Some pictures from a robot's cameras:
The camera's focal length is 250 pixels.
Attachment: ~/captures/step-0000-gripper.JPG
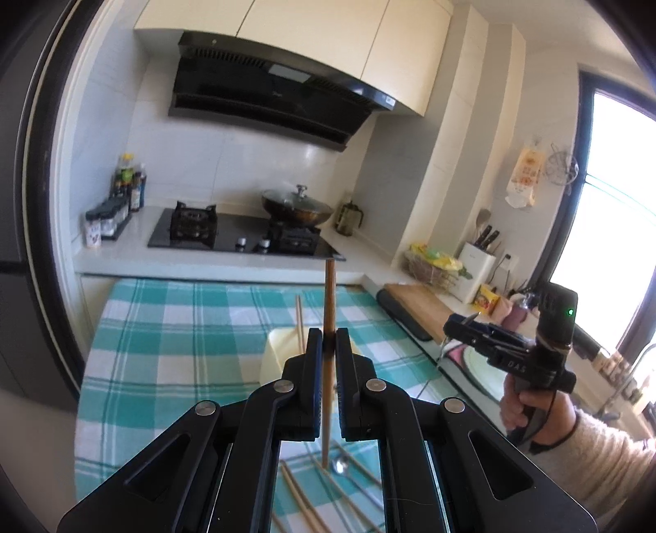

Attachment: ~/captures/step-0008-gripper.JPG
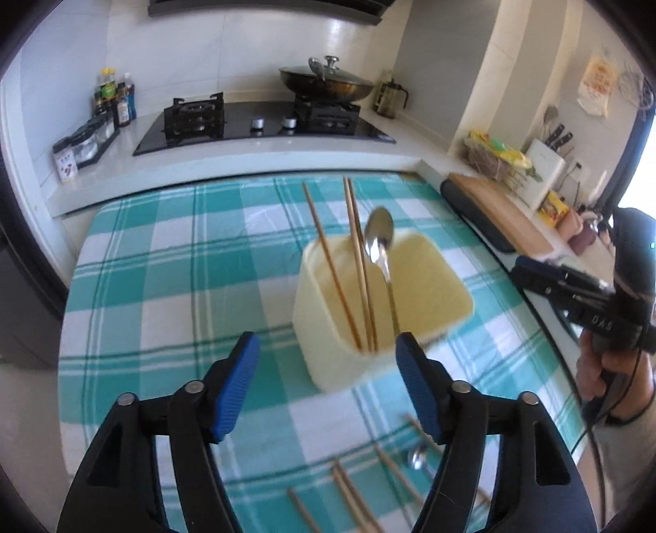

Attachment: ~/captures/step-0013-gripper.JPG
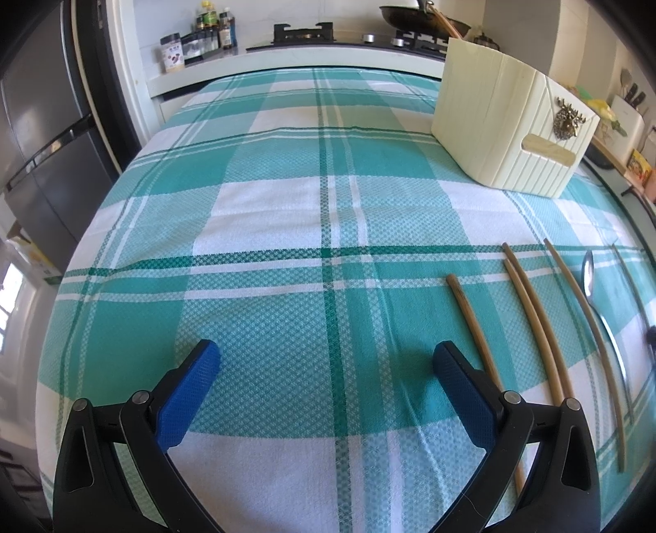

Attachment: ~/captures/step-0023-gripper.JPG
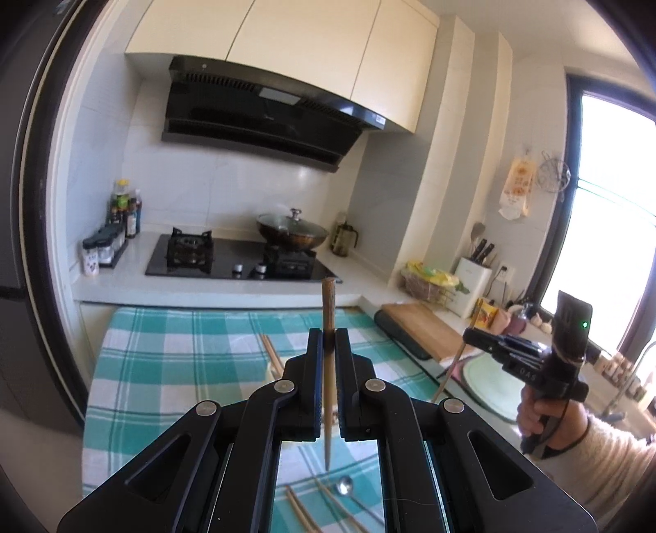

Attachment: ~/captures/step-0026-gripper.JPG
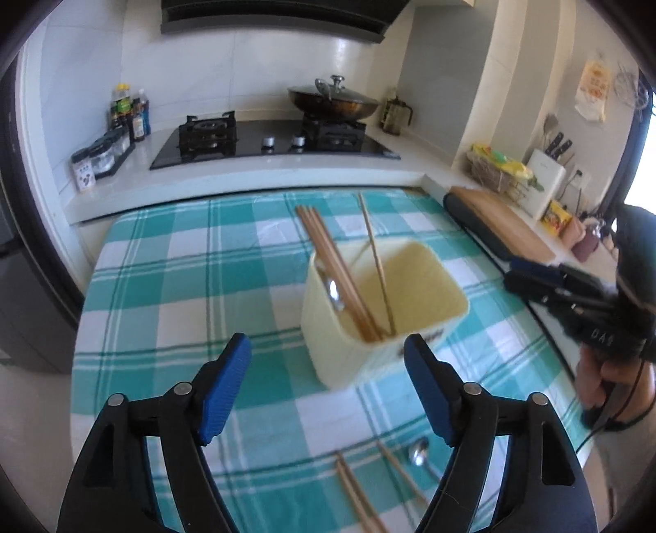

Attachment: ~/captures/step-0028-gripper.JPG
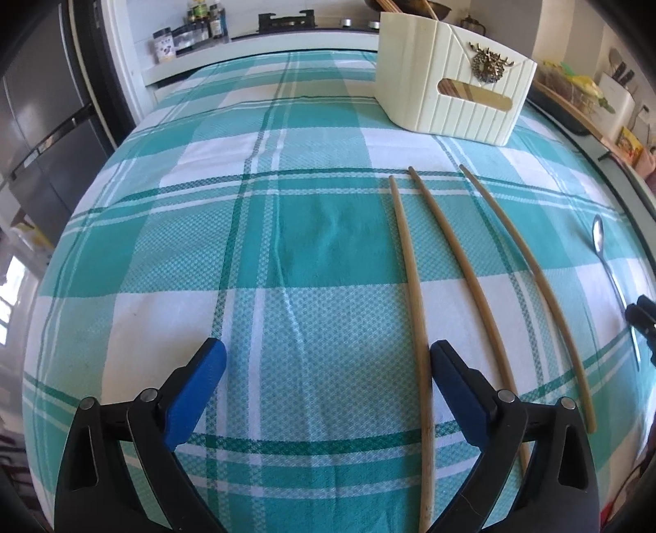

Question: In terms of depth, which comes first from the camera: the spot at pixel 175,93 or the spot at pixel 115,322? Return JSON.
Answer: {"estimate": "spot at pixel 115,322"}

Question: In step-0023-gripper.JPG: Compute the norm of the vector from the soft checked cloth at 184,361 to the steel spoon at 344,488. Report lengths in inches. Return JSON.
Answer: {"estimate_in": 17.0}

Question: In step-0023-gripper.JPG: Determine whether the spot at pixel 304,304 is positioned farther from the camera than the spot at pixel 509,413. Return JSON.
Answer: {"estimate": true}

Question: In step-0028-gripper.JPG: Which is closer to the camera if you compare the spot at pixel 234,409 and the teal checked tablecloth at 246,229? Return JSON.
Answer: {"estimate": "spot at pixel 234,409"}

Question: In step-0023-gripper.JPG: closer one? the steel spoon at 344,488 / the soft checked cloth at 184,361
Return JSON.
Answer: {"estimate": "steel spoon"}

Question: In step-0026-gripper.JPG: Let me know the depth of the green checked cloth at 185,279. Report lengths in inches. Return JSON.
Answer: {"estimate_in": 14.4}

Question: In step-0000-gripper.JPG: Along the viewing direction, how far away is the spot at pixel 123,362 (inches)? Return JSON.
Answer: {"estimate_in": 14.1}

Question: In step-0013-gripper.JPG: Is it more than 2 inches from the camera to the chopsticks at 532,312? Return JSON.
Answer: {"estimate": true}

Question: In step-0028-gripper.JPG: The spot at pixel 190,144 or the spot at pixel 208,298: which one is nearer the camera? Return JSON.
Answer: {"estimate": "spot at pixel 208,298"}

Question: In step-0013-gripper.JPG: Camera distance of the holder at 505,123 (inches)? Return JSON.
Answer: {"estimate_in": 5.4}

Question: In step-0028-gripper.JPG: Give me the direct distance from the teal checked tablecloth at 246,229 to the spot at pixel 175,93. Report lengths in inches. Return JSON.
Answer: {"estimate_in": 17.7}

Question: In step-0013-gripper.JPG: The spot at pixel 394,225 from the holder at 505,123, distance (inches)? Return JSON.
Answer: {"estimate_in": 5.3}

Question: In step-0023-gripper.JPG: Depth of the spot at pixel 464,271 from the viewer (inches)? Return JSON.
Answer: {"estimate_in": 39.7}

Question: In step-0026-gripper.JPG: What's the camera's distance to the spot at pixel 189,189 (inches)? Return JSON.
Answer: {"estimate_in": 19.5}

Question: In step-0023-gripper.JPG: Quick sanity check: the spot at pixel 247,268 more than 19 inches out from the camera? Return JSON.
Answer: {"estimate": true}

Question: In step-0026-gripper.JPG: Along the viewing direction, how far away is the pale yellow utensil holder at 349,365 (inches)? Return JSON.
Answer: {"estimate_in": 9.0}

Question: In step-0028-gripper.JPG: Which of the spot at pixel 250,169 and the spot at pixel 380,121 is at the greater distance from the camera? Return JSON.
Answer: {"estimate": "spot at pixel 380,121"}

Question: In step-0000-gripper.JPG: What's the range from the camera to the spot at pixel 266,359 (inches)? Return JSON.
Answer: {"estimate_in": 16.6}

